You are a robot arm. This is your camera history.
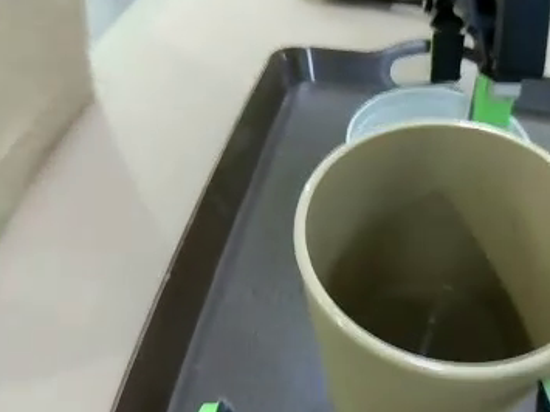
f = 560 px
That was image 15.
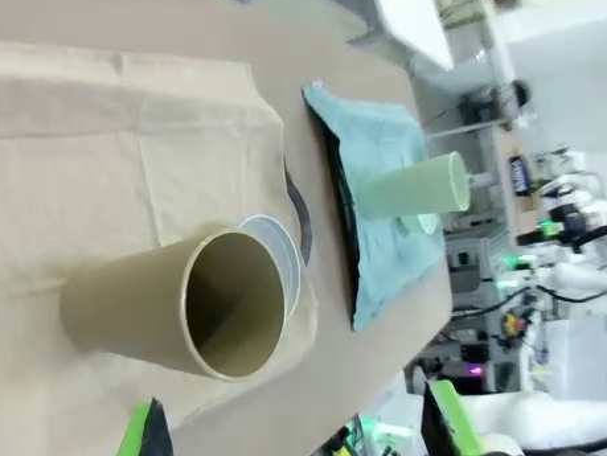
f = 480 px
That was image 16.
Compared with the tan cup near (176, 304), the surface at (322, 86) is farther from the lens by 488 mm.
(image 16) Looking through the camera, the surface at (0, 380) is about 276 mm away.
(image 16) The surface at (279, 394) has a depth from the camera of 540 mm.
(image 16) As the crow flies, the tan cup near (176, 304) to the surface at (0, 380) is 169 mm.
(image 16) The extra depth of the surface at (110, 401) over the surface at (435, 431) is 227 mm.
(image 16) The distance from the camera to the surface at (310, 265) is 625 mm.
